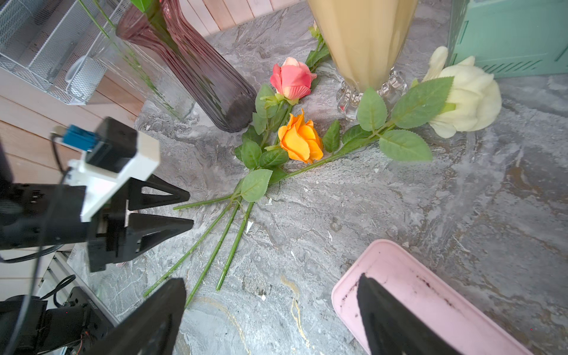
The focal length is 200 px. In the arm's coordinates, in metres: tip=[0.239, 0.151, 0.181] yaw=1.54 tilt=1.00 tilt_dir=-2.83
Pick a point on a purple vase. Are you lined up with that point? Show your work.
Purple vase: pixel (200, 76)
Where the gripper would land if lowered vertically: (337, 283)
Error right in the picture ~ -0.154 m
Error up in the picture ~ 0.266 m
Picture right, in the arm's axes = (cos(yaw), sin(yaw)) = (cos(1.54), sin(1.54)) = (0.031, 1.000)
Picture up, in the arm's axes = (-sin(yaw), cos(yaw)) = (-1.000, 0.031)
Move = error right * picture right + error up * picture up = -0.154 * (0.031, 1.000) + 0.266 * (-1.000, 0.031) = (-0.271, -0.146) m
Target = tip + move = (0.239, 0.151) + (-0.271, -0.146) = (-0.032, 0.005) m
Length of the move = sqrt((-0.271)**2 + (-0.146)**2) = 0.308 m
Lined up (within 0.02 m)? 0.308 >= 0.02, so no
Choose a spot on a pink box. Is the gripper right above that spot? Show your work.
Pink box: pixel (430, 292)
Where the gripper would land if lowered vertically: (337, 283)
Error right in the picture ~ 0.079 m
Error up in the picture ~ -0.006 m
Picture right, in the arm's axes = (cos(yaw), sin(yaw)) = (cos(1.54), sin(1.54)) = (0.031, 1.000)
Picture up, in the arm's axes = (-sin(yaw), cos(yaw)) = (-1.000, 0.031)
Move = error right * picture right + error up * picture up = 0.079 * (0.031, 1.000) + (-0.006) * (-1.000, 0.031) = (0.008, 0.079) m
Target = tip + move = (0.239, 0.151) + (0.008, 0.079) = (0.247, 0.230) m
Length of the move = sqrt(0.008**2 + 0.079**2) = 0.079 m
Lined up (within 0.02 m)? 0.079 >= 0.02, so no
